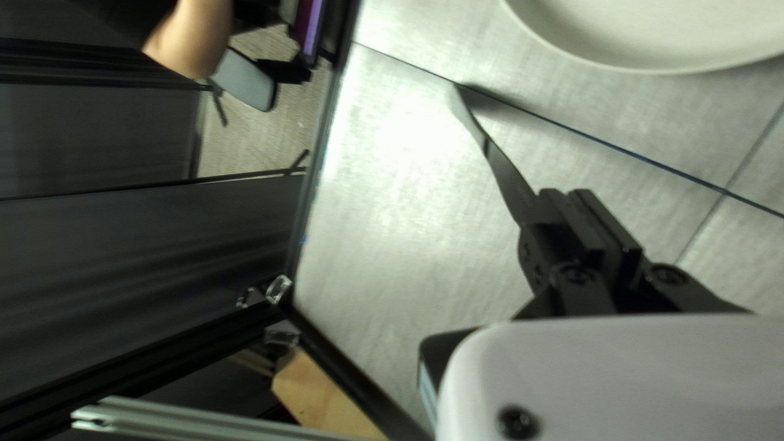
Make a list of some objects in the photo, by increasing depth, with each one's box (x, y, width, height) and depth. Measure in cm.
1. white plate: [504, 0, 280, 74]; 24.9 cm
2. light wooden board: [272, 348, 115, 92]; 54.6 cm
3. gray chair: [209, 48, 68, 64]; 85.9 cm

